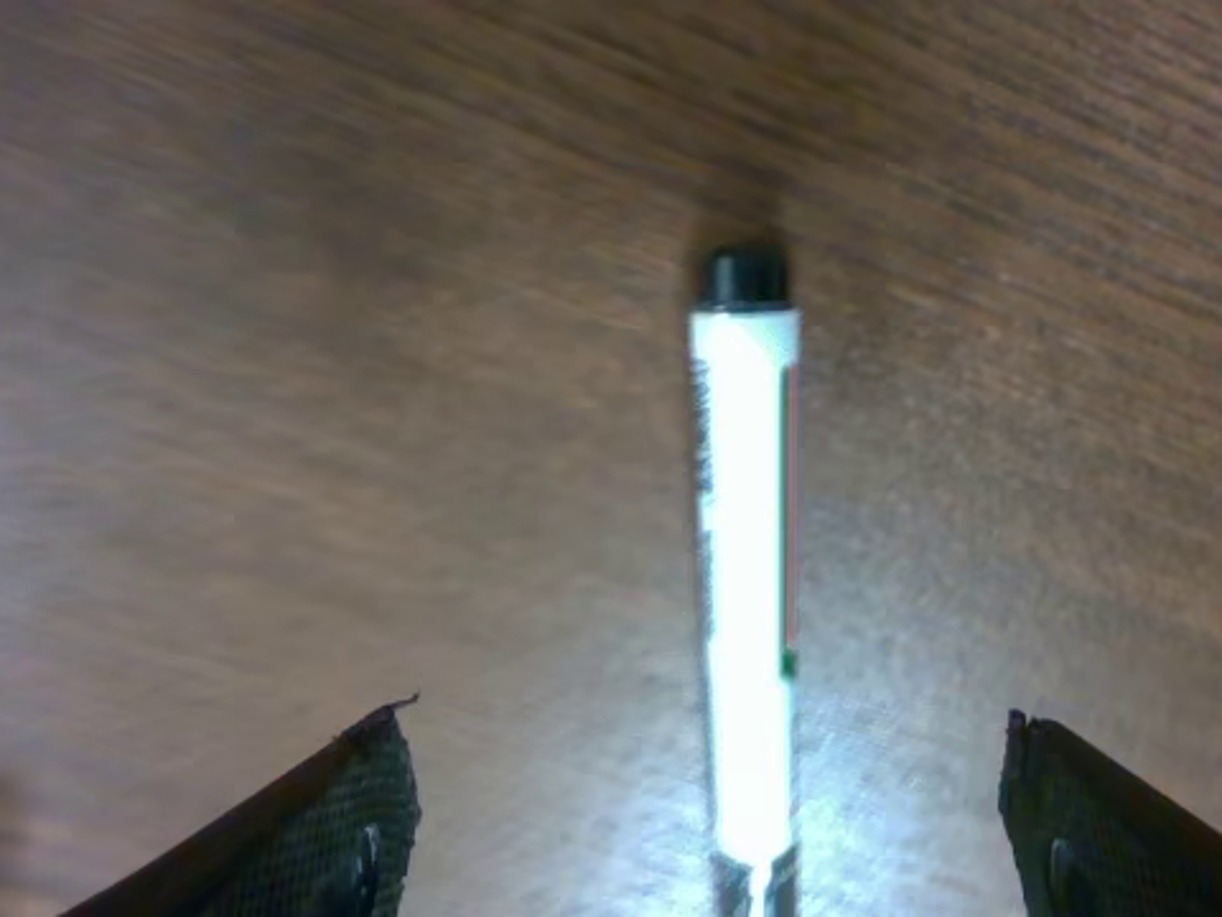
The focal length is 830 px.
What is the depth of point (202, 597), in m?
0.140
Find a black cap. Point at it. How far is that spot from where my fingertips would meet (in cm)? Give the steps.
Where the fingertips would meet: pixel (713, 759), depth ~ 9.5 cm
Black cap: pixel (744, 281), depth ~ 11.9 cm
Forward = object depth - fingertip depth = 11.9 - 9.5 = 2.4 cm
Right of the fingertips ~ 0.4 cm
Down from the fingertips ~ -6.0 cm
Total distance = sqrt(forward**2 + right**2 + down**2) = sqrt(2.4**2 + 0.4**2 + (-6.0)**2) = 6.5 cm
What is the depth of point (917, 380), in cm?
13.5
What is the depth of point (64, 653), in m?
0.141
